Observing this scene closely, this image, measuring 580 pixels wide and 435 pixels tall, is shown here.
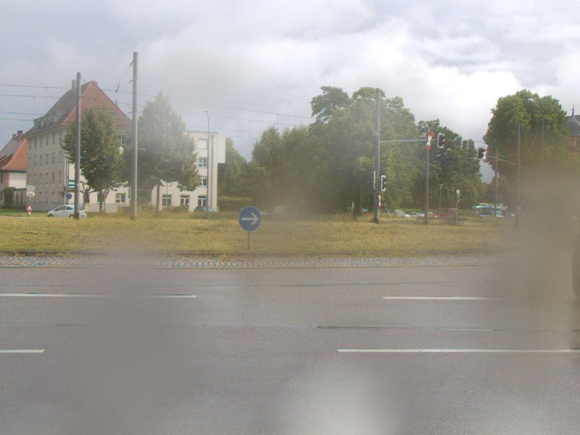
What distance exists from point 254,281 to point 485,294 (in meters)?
4.13

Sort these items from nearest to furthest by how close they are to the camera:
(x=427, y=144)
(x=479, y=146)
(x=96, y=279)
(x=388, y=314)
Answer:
(x=388, y=314)
(x=96, y=279)
(x=427, y=144)
(x=479, y=146)

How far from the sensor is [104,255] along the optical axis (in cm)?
1831

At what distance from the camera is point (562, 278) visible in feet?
41.7

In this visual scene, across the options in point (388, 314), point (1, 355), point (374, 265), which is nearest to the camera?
point (1, 355)

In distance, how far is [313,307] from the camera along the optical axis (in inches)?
438

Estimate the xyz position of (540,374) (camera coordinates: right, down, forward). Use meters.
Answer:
(2.25, 1.34, 7.34)

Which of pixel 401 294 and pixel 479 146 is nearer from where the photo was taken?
pixel 401 294

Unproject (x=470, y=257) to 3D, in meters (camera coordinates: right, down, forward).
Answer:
(4.55, 0.95, 20.52)

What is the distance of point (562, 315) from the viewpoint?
1084 cm

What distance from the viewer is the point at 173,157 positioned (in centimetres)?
7860

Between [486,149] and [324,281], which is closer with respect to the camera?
[324,281]

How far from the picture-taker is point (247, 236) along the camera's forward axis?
23726 millimetres

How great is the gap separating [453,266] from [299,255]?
3.65 metres

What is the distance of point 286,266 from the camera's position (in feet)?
56.9

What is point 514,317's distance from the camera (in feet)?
35.7

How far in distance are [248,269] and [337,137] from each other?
6234cm

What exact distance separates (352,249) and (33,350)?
508 inches

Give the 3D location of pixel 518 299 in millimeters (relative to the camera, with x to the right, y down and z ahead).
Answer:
(3559, 1221, 12751)

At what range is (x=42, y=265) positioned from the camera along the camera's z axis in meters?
16.3

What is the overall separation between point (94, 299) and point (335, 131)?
2675 inches

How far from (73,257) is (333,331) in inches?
389

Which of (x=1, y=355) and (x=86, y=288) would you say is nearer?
(x=1, y=355)
